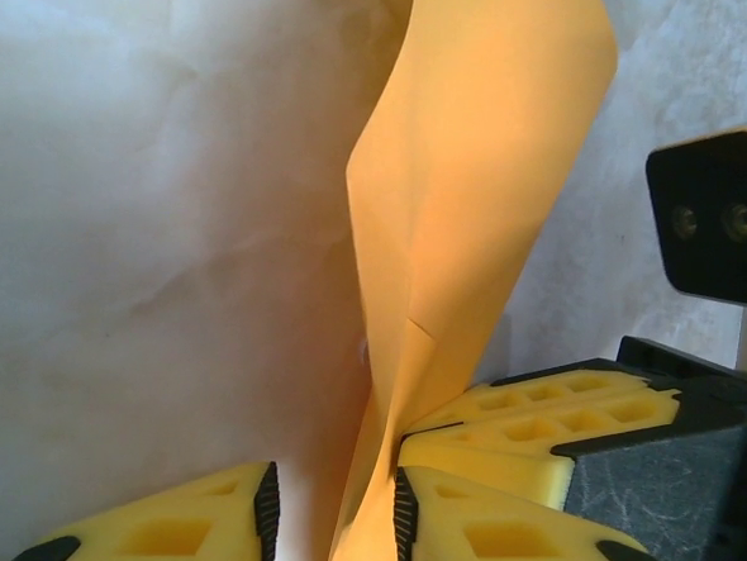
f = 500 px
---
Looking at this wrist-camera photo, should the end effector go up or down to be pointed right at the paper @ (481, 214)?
up
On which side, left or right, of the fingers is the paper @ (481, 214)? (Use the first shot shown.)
right
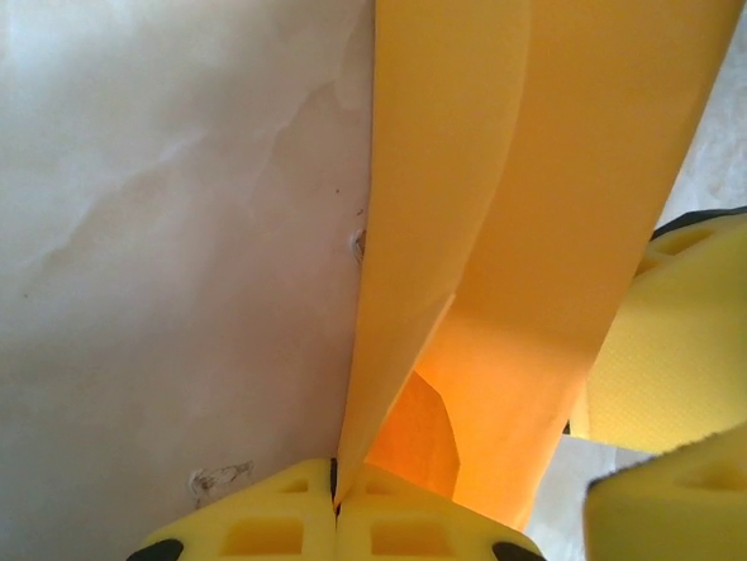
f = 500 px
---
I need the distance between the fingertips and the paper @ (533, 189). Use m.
0.069
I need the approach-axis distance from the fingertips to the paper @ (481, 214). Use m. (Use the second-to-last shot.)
0.058
